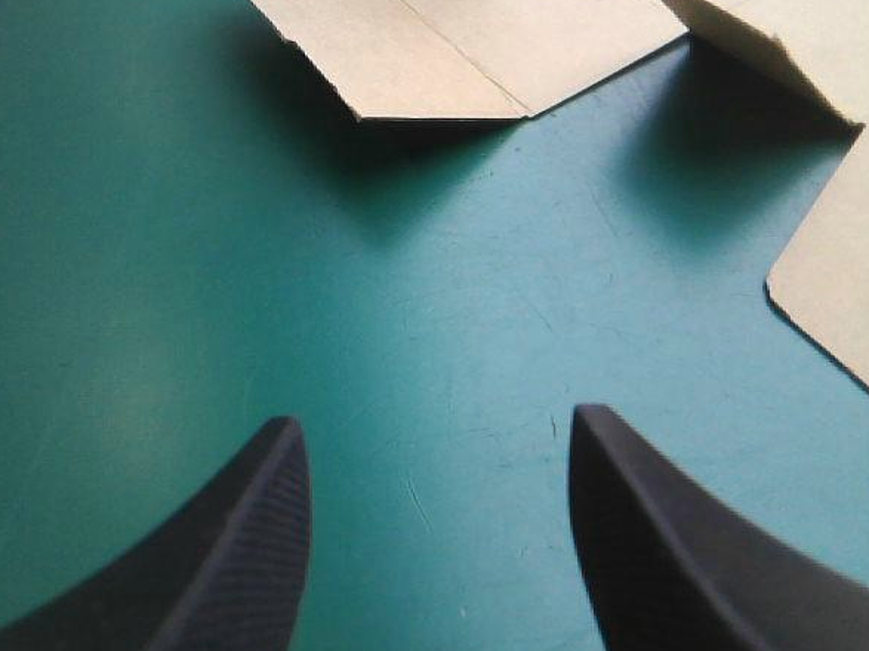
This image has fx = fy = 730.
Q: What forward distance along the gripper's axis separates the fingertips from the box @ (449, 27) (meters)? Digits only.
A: 0.321
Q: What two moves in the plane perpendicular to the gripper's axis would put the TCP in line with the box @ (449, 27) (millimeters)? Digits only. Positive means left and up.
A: [-13, 55]
